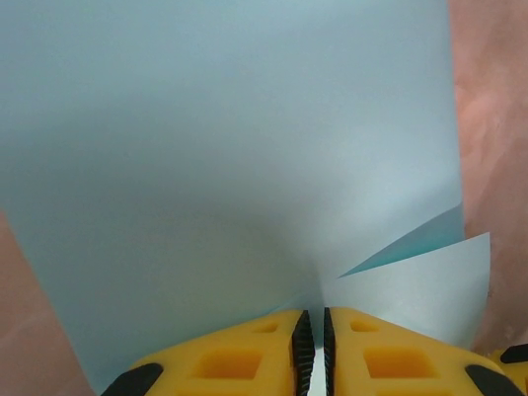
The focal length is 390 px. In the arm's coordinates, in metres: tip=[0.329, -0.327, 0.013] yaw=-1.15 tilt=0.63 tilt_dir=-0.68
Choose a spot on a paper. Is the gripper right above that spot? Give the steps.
Paper: pixel (229, 119)
Where the gripper would land: (312, 324)
Gap right in the image ~ -0.019 m
Gap up in the image ~ 0.049 m
Image right, in the arm's axes = (cos(yaw), sin(yaw)) = (cos(-1.15), sin(-1.15)) = (0.408, -0.913)
Image up, in the arm's axes = (-sin(yaw), cos(yaw)) = (0.913, 0.408)
Move = gap right * image right + gap up * image up = -0.019 * (0.408, -0.913) + 0.049 * (0.913, 0.408) = (0.037, 0.037) m
Target = tip + move = (0.329, -0.327) + (0.037, 0.037) = (0.366, -0.290) m
Length of the move = sqrt(0.037**2 + 0.037**2) = 0.052 m
Lined up (within 0.02 m)? 0.052 >= 0.02, so no
